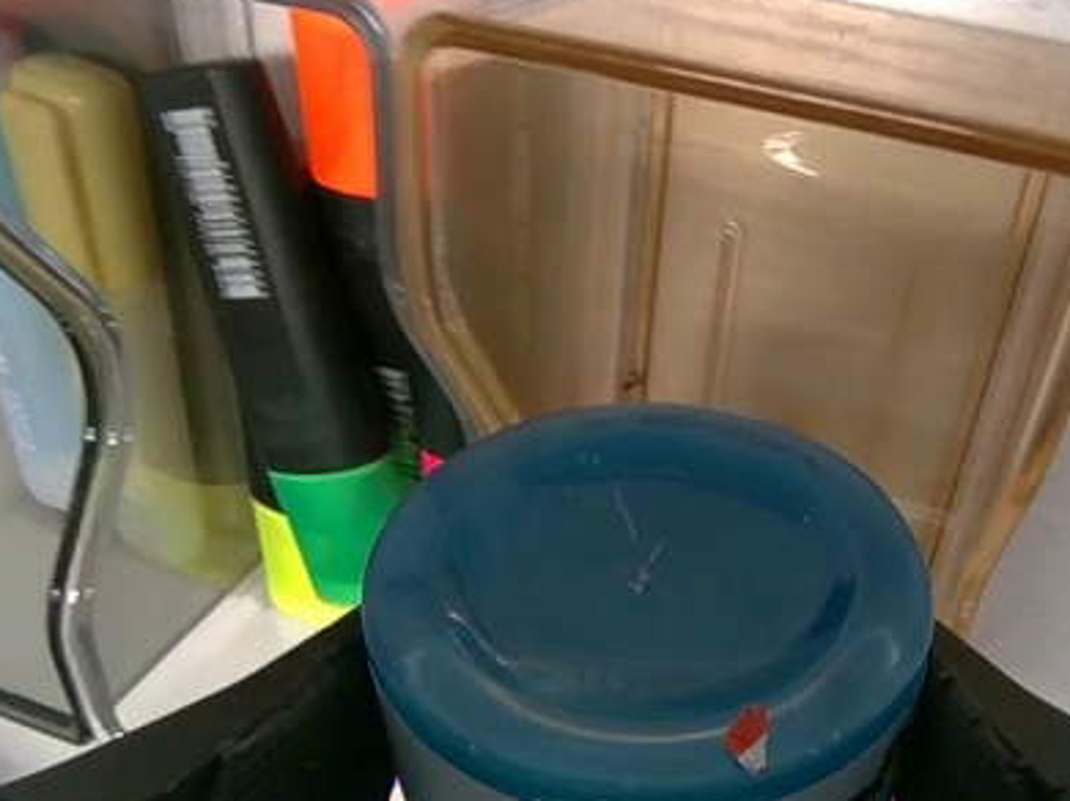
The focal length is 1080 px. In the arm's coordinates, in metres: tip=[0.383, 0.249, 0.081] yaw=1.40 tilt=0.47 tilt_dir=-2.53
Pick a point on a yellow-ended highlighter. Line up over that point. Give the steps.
Yellow-ended highlighter: pixel (69, 116)
Going straight down, the gripper lands at: (649, 621)
Error right in the picture ≈ -0.133 m
Error up in the picture ≈ 0.048 m
Picture right, in the arm's axes = (cos(yaw), sin(yaw)) = (cos(1.40), sin(1.40)) = (0.170, 0.985)
Picture up, in the arm's axes = (-sin(yaw), cos(yaw)) = (-0.985, 0.170)
Move = error right × picture right + error up × picture up = -0.133 × (0.170, 0.985) + 0.048 × (-0.985, 0.170) = (-0.070, -0.123) m
Target = tip + move = (0.383, 0.249) + (-0.070, -0.123) = (0.313, 0.126) m
Length of the move = √((-0.070)² + (-0.123)²) = 0.142 m
Lined up already (within 0.02 m)? 0.142 ≥ 0.02, so no
